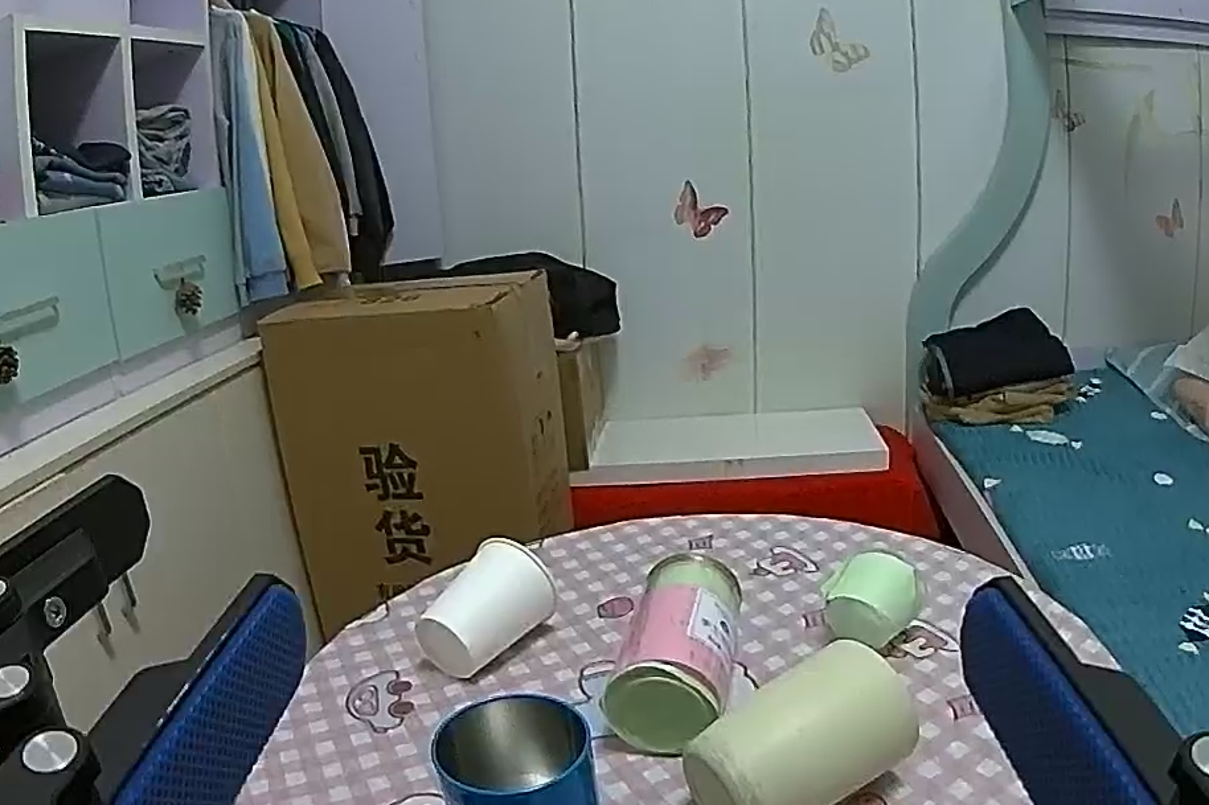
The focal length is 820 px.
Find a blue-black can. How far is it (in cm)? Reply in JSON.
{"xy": [513, 762], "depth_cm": 30.5}
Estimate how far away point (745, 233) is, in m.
1.86
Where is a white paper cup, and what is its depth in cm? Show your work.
Position in the image: (499, 594)
Opposite edges: (452, 583), (520, 638)
Apparent size = √((520 - 452)² + (638 - 583)²) = 87 px
Actual size ≈ 6.0 cm
Distance from the camera = focal length · actual size / apparent size = 820 · 6.0 / 87 = 56.6 cm
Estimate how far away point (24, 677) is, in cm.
7.7
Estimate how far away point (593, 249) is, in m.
1.90
